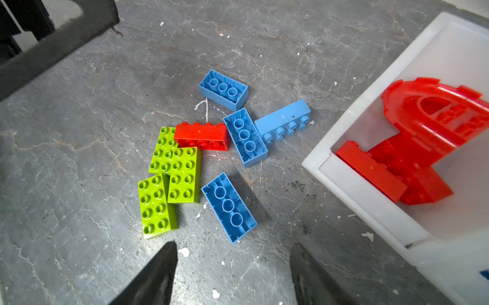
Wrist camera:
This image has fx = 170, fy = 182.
Suppose the blue brick at (228, 207) stays put and the red arch is blown away from it. Would the red arch drift to the right in the photo?
Yes
If the red arch and the red brick at (202, 136) were accidentally swapped, on which side of the red arch would the red brick at (202, 136) then be, left or right?
Right
